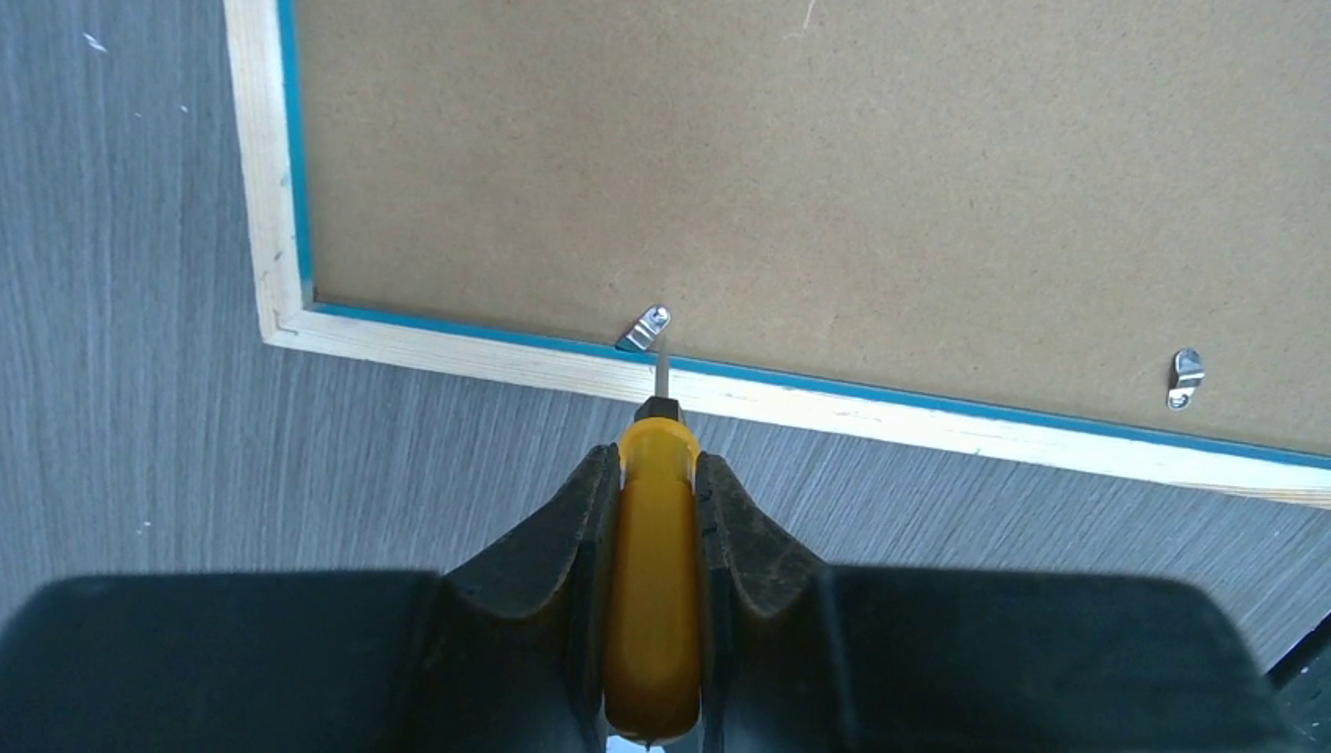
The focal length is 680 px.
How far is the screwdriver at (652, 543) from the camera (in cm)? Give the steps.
Real size ≈ 1.1 cm
Edges: (616, 543), (697, 543)
Apparent size = 697 - 616 = 81 px
Distance from the camera = focal length × real size / apparent size = 680 × 1.1 / 81 = 9.2 cm
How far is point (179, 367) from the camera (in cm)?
24.9
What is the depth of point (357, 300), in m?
0.23
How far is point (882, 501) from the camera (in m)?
0.26
